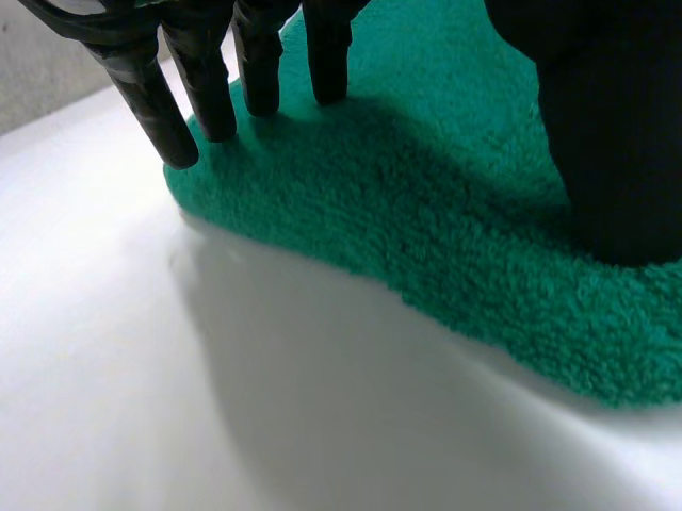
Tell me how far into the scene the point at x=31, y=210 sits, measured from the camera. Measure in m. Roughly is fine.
It's about 0.31 m away.
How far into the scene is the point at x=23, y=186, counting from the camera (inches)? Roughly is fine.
Around 14 in.
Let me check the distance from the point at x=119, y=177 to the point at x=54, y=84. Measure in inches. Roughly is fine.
Somewhere around 15 in.
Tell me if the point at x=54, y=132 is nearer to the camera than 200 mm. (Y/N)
N
